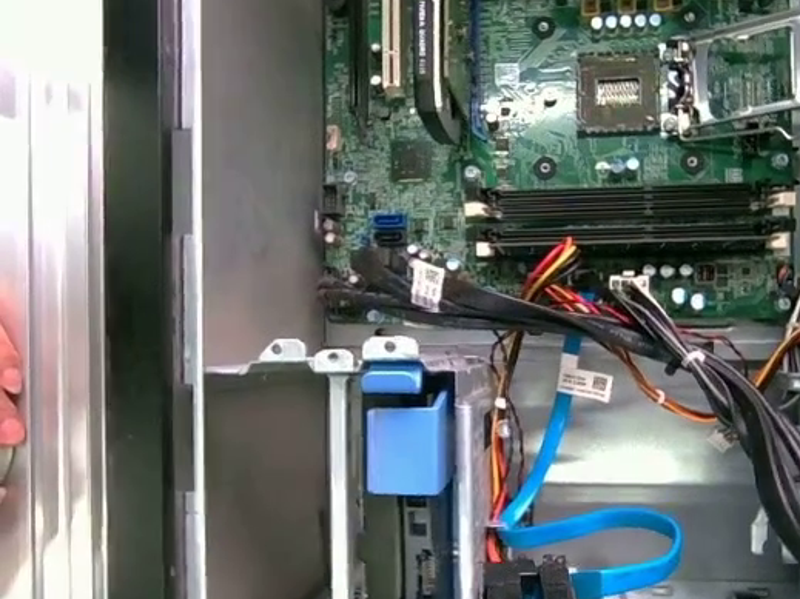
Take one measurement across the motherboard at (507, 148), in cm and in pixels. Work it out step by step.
Real size ≈ 24.1 cm
Opposite edges: (327, 148), (793, 148)
Size in pixels = 793 - 327 = 466 px
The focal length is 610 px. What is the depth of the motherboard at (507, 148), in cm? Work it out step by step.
Distance = focal length × real size / size in pixels = 610 × 24.1 / 466 = 31.5 cm
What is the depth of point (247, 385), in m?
0.254
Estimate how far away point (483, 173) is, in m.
0.323
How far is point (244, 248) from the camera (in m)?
0.254
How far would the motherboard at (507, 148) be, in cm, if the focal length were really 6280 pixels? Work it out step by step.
Distance = focal length × real size / size in pixels = 6280 × 24.1 / 466 = 324.8 cm
